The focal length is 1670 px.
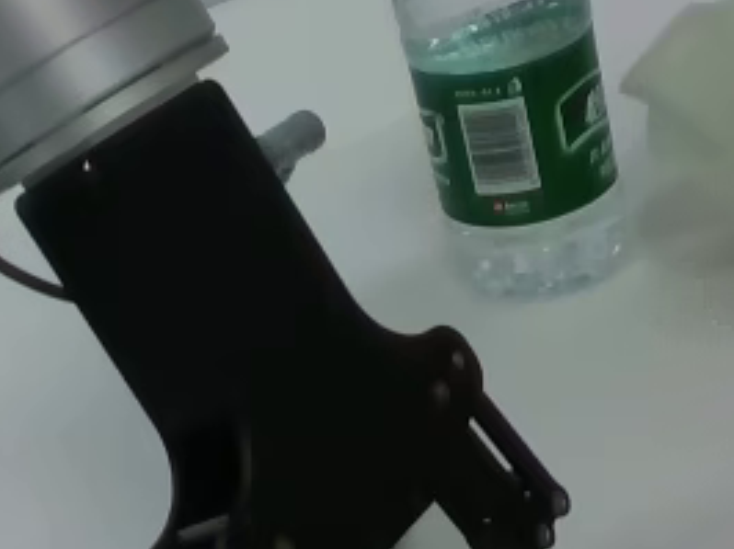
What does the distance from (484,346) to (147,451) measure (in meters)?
0.111

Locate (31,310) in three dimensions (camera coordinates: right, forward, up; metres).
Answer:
(-0.127, 0.631, -0.014)

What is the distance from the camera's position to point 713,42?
22.80 inches

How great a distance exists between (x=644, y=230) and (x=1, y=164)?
1.019 ft

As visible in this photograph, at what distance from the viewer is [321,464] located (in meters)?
0.314

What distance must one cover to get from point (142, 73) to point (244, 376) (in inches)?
2.36

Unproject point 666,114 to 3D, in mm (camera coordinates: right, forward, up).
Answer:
(95, 535, 51)

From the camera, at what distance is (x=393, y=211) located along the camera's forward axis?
0.635 metres

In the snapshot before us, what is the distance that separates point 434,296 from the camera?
566 millimetres

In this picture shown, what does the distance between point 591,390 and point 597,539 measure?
0.071m

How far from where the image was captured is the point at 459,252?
0.558 metres

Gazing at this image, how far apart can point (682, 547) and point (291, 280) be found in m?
0.153

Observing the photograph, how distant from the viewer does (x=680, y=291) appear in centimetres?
53.2

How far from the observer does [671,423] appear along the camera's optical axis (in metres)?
0.467

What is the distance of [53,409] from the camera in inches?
21.87

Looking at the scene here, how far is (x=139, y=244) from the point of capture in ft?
1.022

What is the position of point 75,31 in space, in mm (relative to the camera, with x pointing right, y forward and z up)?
(-53, 304, 44)

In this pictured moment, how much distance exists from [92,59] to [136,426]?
24.7 cm
